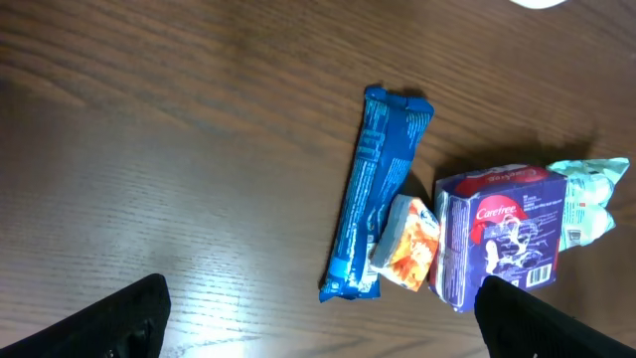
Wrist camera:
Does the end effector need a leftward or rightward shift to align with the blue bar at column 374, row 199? I'd say right.
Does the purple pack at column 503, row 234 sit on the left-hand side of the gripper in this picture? no
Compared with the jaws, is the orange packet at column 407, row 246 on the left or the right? Hmm, right.
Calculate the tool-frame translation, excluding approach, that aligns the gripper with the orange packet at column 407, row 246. Shift 7.5 cm to the right and 9.9 cm down.
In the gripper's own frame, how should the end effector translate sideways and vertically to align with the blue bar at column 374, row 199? The sideways and vertical offset from the gripper's axis to the blue bar at column 374, row 199 is 4.7 cm to the right and 6.6 cm down.
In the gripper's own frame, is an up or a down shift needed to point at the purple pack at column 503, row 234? In the tool frame, the vertical direction toward the purple pack at column 503, row 234 is down.
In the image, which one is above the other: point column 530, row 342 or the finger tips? The finger tips appear above point column 530, row 342 in the image.
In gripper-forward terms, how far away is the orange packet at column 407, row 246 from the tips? Approx. 15.1 cm.
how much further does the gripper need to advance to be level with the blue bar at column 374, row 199 Roughly 17.4 cm.
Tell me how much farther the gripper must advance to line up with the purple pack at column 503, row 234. About 16.5 cm, forward only.
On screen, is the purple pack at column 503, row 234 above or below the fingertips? In the frame, the purple pack at column 503, row 234 is above the fingertips.
